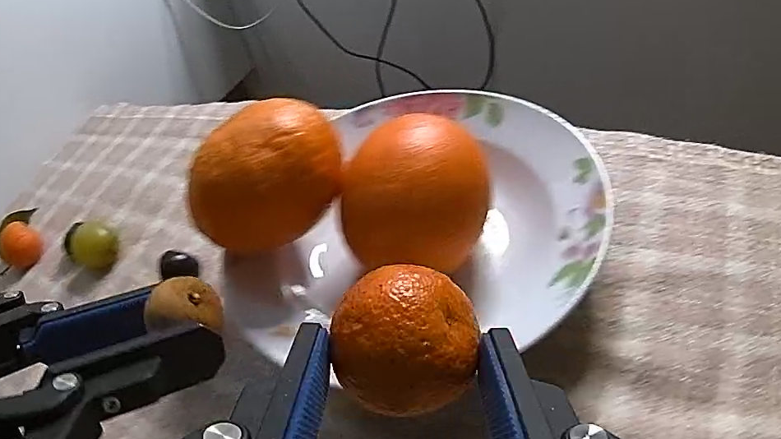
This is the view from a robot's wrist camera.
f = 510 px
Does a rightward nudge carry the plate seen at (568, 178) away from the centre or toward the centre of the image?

Away from the centre

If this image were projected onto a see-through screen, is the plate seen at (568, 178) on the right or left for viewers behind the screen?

Left

